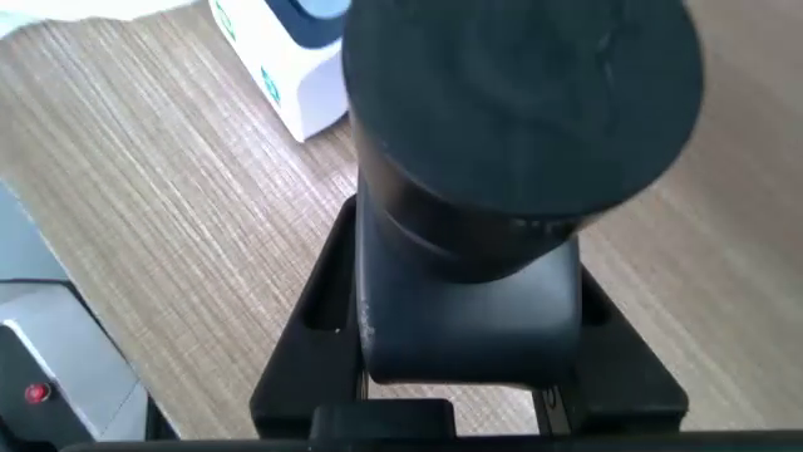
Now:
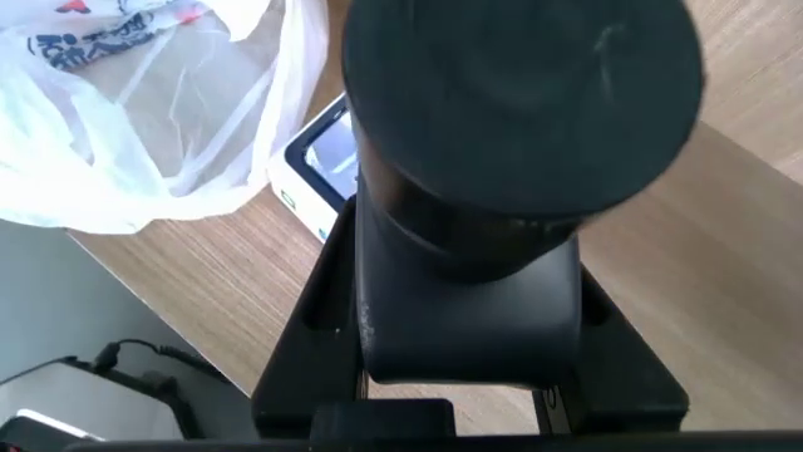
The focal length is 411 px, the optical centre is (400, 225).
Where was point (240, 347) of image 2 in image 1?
[102, 241]
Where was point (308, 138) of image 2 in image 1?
out of view
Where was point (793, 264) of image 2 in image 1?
out of view
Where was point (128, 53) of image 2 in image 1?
out of view
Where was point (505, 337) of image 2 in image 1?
on the gripper
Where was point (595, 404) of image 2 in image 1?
on the gripper
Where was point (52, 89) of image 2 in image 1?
out of view
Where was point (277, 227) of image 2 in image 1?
[213, 74]
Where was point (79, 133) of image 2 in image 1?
out of view
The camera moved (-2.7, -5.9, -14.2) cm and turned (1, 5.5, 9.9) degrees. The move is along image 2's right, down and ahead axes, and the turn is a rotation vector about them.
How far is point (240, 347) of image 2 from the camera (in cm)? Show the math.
Match in image 1: (102, 241)
Lens distortion: small
Corrected for the turn = (102, 241) rotated by (-1, -5.5, -9.9) degrees = (45, 308)
Disparity in x = 45 - 240 = -195 px
Pixels from centre = 45 - 400 = -355 px
Depth = (focal length * move right - pixels from centre * move ahead) / disparity = (411 * (-2.7) - (-355) * (-14.2)) / (-195) = (-1109.7 - 5041) / (-195) = -6150.7 / (-195) = 31.5 cm
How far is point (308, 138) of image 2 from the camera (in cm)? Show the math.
Match in image 1: out of view, so can't triangulate
Estimated depth: about 31.4 cm
